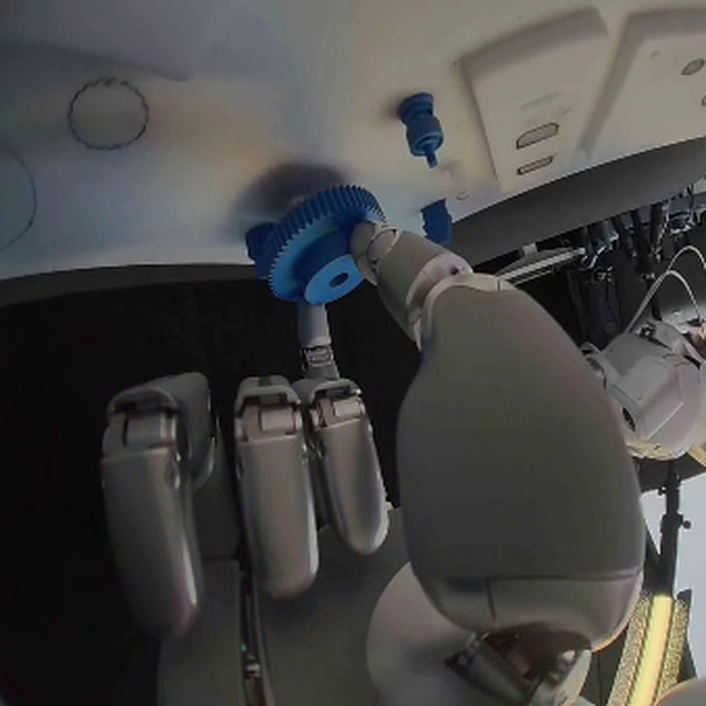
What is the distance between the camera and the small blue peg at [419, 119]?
87 millimetres.

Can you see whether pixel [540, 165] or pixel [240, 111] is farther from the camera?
Pixel [540, 165].

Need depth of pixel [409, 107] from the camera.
87 millimetres.

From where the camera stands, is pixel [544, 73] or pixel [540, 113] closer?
Pixel [544, 73].

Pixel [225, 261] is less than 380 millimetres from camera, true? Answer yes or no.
Yes.

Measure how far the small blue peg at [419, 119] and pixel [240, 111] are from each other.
61 millimetres.

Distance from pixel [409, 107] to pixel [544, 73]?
53 millimetres.

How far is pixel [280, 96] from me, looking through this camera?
72 millimetres.

